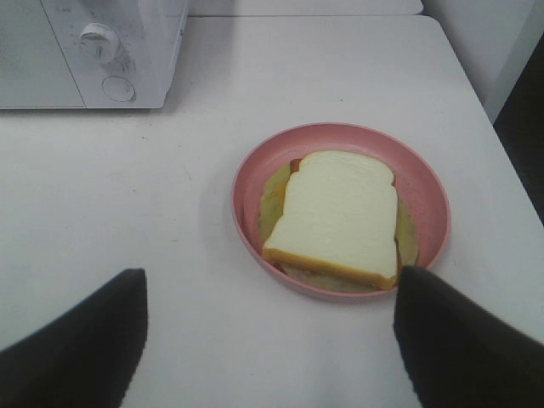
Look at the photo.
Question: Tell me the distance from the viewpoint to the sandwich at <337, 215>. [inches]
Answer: 15 inches.

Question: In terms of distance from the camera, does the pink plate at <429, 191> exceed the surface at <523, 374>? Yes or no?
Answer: Yes

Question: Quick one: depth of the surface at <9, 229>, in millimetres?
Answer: It's about 428 millimetres away.

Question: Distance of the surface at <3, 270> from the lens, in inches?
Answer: 16 inches.

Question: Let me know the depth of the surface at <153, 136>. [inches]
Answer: The depth is 20 inches.

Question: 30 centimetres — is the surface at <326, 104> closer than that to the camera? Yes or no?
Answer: No

